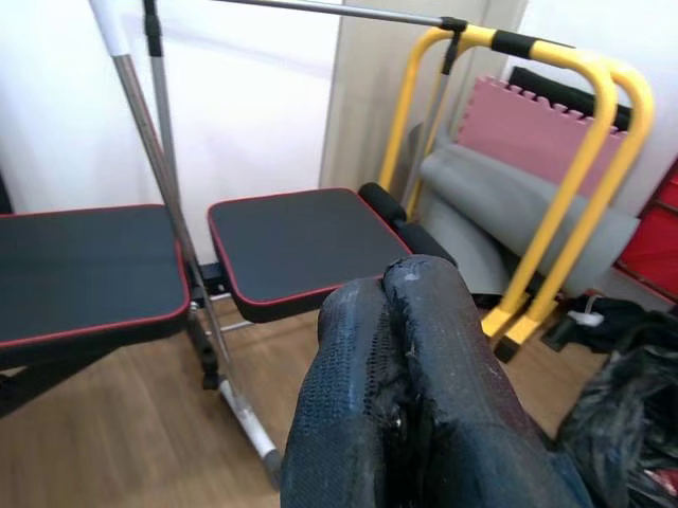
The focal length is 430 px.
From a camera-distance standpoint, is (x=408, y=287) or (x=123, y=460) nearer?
(x=408, y=287)

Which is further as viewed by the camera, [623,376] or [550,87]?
[550,87]

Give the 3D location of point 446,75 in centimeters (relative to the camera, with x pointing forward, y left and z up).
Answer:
(94.9, -23.3, 37.8)

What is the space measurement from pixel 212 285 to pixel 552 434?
2.637ft

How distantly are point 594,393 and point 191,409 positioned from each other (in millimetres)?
794

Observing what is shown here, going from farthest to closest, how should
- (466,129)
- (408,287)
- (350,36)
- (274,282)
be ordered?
(466,129)
(350,36)
(274,282)
(408,287)

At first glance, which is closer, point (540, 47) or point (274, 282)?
point (274, 282)

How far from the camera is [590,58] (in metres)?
0.861

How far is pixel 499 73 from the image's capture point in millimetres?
1422

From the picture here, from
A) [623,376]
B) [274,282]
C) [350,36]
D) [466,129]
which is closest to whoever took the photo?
[274,282]

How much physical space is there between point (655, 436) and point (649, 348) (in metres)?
0.167

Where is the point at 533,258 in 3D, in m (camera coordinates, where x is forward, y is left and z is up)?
(1.076, -0.482, -0.031)

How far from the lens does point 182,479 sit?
800 millimetres

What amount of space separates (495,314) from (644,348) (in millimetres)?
357

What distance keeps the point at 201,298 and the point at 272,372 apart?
38.5 cm

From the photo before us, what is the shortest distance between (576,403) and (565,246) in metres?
0.416

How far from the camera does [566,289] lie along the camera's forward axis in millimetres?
1127

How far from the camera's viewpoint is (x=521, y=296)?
1190mm

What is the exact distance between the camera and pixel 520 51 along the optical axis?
943 mm

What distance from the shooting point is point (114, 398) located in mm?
906

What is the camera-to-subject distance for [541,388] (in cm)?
104.8

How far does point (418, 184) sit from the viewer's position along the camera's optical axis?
1257 millimetres

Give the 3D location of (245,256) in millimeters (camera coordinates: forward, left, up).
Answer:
(649, 145, -15)
